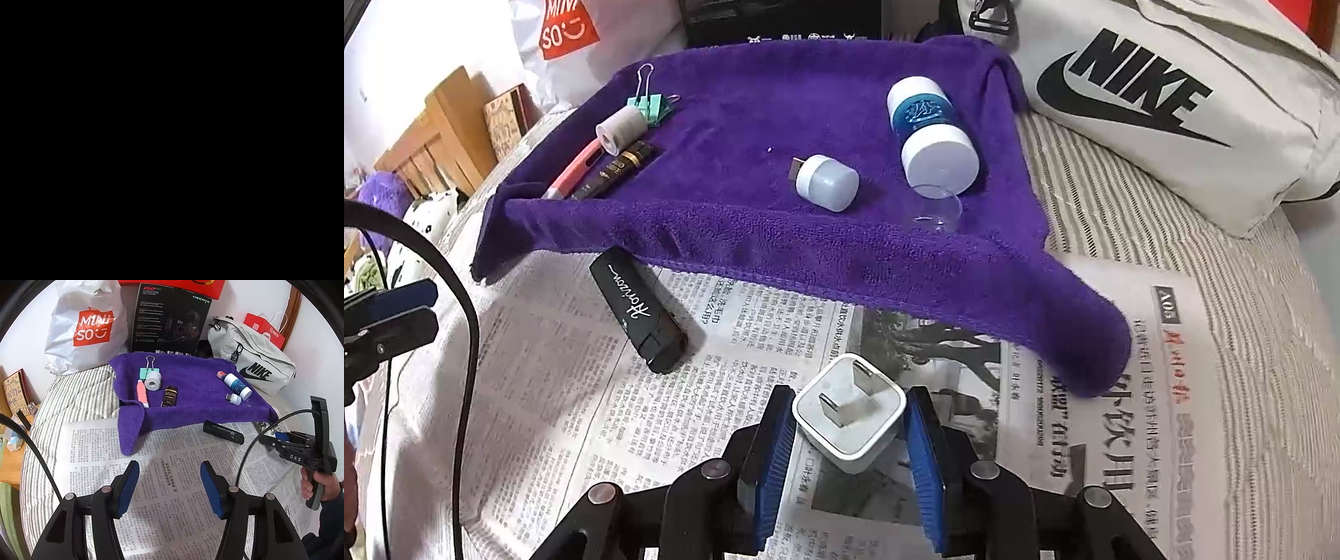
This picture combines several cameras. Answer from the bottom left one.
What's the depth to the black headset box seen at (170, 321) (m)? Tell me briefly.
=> In camera coordinates, the black headset box seen at (170, 321) has a depth of 0.276 meters.
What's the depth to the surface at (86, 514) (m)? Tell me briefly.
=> In camera coordinates, the surface at (86, 514) has a depth of 0.060 meters.
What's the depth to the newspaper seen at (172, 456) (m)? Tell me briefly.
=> In camera coordinates, the newspaper seen at (172, 456) has a depth of 0.178 meters.
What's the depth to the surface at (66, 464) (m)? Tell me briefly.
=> In camera coordinates, the surface at (66, 464) has a depth of 0.133 meters.
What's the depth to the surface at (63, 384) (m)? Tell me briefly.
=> In camera coordinates, the surface at (63, 384) has a depth of 0.227 meters.
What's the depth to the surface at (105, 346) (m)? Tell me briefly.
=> In camera coordinates, the surface at (105, 346) has a depth of 0.234 meters.
